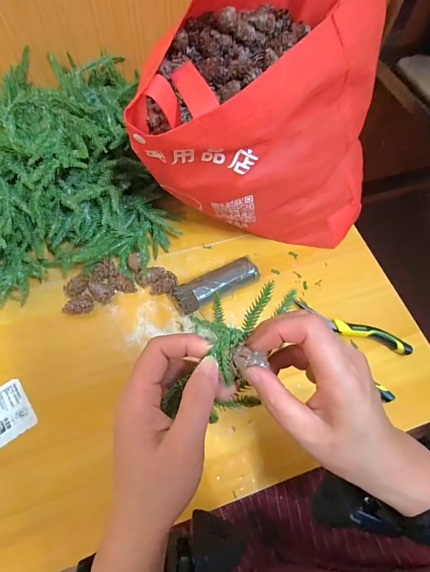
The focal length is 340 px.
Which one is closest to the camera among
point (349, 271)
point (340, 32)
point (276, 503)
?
point (340, 32)

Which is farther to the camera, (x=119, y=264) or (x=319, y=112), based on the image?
(x=119, y=264)

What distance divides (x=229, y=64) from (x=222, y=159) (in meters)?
0.199

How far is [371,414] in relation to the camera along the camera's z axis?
19.9 centimetres

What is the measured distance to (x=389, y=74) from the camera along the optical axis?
25.69 inches

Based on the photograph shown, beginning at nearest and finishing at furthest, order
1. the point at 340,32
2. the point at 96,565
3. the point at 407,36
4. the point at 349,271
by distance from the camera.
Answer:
the point at 96,565 < the point at 340,32 < the point at 349,271 < the point at 407,36

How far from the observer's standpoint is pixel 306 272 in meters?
0.465

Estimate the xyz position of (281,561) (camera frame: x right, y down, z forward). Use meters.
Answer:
(0.073, 0.302, 0.370)

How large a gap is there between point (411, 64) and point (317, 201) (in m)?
0.426

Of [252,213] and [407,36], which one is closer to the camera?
[252,213]

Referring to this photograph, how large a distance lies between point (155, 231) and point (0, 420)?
0.282 metres

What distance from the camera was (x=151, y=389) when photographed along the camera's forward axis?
0.203 meters

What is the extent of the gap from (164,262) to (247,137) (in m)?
0.205

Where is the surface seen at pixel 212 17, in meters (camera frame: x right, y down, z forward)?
(-0.004, -0.348, 0.437)

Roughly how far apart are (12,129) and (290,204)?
316mm

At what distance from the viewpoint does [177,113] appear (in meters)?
0.312

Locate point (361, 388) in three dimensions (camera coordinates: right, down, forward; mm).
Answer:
(85, 60, 197)

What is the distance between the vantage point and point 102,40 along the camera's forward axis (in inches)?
19.39

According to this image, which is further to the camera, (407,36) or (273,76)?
(407,36)

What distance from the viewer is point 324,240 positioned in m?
0.478

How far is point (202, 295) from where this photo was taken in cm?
40.7

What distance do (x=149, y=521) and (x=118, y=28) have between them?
23.40 inches

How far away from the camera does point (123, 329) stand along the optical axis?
1.343ft
